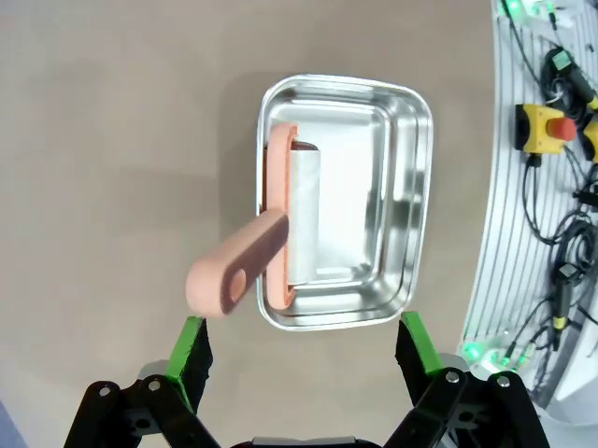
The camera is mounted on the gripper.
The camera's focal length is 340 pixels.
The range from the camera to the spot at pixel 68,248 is 25.4 cm.
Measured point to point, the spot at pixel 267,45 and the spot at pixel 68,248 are 24.5 cm apart.
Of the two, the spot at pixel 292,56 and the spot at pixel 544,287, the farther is the spot at pixel 544,287.
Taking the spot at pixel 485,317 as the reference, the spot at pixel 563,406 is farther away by 14.8 cm.
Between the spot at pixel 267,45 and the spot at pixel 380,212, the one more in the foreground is the spot at pixel 267,45.
